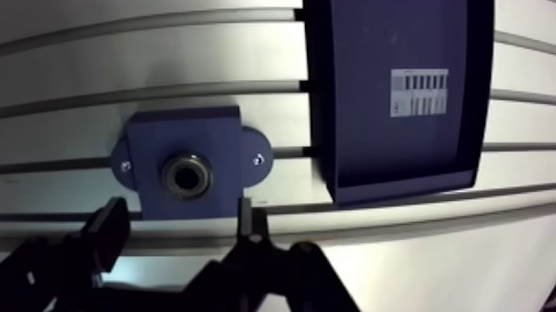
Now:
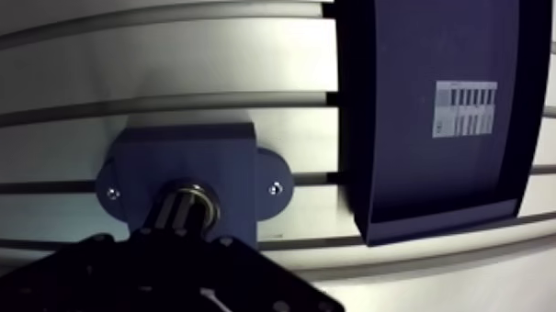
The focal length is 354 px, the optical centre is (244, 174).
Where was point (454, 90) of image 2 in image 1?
[408, 76]
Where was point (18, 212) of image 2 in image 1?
[40, 188]
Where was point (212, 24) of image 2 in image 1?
[206, 28]
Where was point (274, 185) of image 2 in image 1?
[257, 157]
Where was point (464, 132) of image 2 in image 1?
[420, 112]
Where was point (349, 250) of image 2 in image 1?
[325, 216]
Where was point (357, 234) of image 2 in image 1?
[330, 201]
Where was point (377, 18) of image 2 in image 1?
[333, 21]
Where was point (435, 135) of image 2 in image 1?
[392, 115]
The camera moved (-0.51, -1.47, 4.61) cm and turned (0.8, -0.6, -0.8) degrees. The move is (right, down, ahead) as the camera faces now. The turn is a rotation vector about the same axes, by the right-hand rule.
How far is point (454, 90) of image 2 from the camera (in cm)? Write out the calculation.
Match in image 1: (408, 76)
Lens distortion: too large to triangulate
Depth: about 18.0 cm
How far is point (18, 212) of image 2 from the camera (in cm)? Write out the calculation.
Match in image 1: (40, 188)
Lens distortion: too large to triangulate
Depth: about 21.7 cm
